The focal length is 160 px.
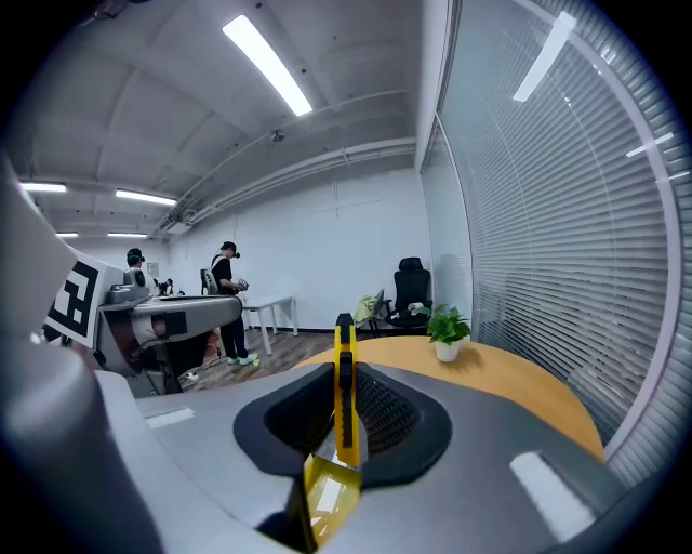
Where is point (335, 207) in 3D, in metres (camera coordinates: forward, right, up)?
(2.576, -0.168, 1.171)

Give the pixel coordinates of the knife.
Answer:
(344, 384)

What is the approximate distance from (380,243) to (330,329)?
1.673m

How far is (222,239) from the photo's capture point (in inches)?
130.29

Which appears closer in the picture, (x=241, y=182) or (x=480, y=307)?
(x=480, y=307)

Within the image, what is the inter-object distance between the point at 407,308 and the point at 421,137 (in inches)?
86.64

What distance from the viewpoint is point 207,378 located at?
4.692 feet

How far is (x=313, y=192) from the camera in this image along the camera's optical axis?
266.1 cm

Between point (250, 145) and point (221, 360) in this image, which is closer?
point (250, 145)

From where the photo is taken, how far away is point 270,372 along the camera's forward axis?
5.444 ft

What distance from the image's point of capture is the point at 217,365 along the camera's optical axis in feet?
5.765

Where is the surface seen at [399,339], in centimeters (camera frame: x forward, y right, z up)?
(80.1, 28.0, -32.0)

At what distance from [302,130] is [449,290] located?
120.38 inches

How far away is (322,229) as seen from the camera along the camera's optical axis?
266.9 cm

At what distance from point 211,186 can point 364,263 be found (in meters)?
3.889

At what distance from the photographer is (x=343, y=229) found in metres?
2.575

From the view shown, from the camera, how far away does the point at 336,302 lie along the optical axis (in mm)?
2726

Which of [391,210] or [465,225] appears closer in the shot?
[465,225]
